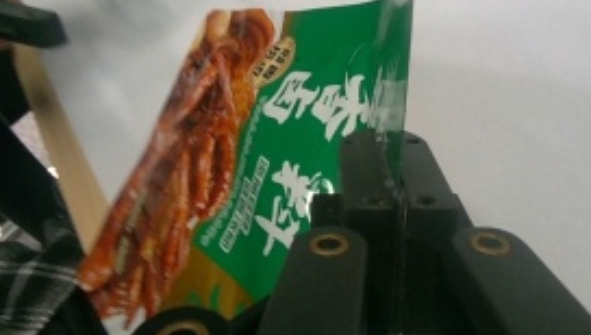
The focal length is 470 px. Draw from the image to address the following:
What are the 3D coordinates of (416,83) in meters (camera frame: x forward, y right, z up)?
(0.216, 0.057, 0.039)

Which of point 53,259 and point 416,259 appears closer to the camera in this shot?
point 416,259

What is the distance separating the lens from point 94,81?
332mm

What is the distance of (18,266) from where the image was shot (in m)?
0.36

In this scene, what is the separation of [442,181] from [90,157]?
0.845ft

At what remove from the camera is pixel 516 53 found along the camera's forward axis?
0.659 feet

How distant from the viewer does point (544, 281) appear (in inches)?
2.38

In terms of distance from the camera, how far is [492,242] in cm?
7.0

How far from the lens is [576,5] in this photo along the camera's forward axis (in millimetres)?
198

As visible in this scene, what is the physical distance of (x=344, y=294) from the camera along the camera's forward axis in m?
0.06

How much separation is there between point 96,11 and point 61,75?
0.06 m

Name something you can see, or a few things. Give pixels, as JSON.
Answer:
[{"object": "packet", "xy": [259, 151]}]

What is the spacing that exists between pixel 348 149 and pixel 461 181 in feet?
0.31

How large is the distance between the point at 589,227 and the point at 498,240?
11.2cm

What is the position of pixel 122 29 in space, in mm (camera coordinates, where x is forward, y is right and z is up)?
(350, -124, 101)

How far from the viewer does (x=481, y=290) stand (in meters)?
0.06

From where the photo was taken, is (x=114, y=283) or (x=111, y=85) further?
(x=111, y=85)
